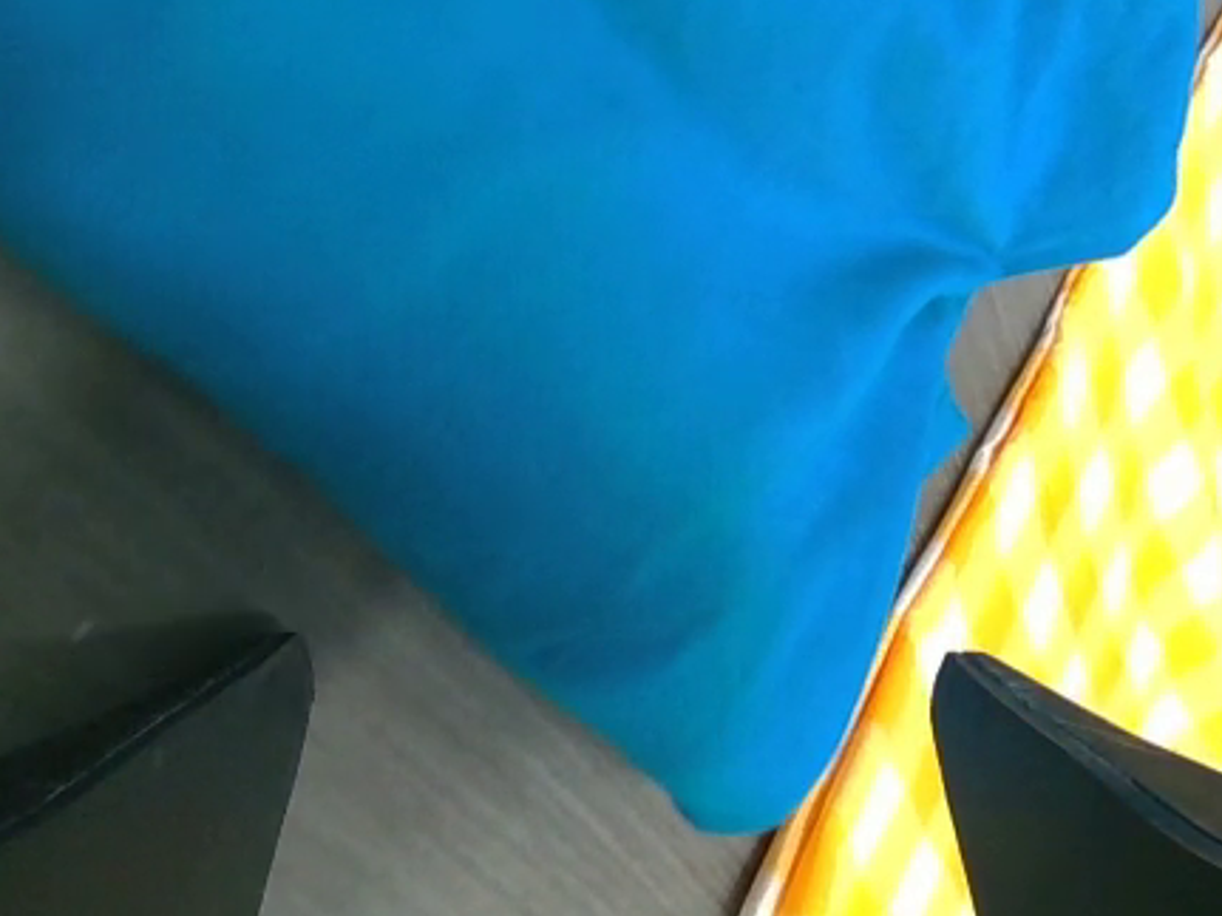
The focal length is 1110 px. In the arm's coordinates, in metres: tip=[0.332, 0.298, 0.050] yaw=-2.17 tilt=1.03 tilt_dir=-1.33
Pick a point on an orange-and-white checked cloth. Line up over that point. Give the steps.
Orange-and-white checked cloth: at (1084, 562)
Where the gripper would land: (534, 653)
Offset right in the picture ≈ 0.273 m
Offset up in the picture ≈ -0.029 m (as if seen from straight overhead; perspective puts the point's pixel above the landing spot)
Picture right, in the arm's axes = (cos(yaw), sin(yaw)) = (cos(-2.17), sin(-2.17)) = (-0.564, -0.826)
Picture up, in the arm's axes = (-sin(yaw), cos(yaw)) = (0.826, -0.564)
Move = offset right × picture right + offset up × picture up = 0.273 × (-0.564, -0.826) + (-0.029) × (0.826, -0.564) = (-0.178, -0.209) m
Target = tip + move = (0.332, 0.298) + (-0.178, -0.209) = (0.154, 0.089) m
Distance to move = √((-0.178)² + (-0.209)²) = 0.275 m
Lined up before the move (within 0.02 m)? 0.275 ≥ 0.02, so no
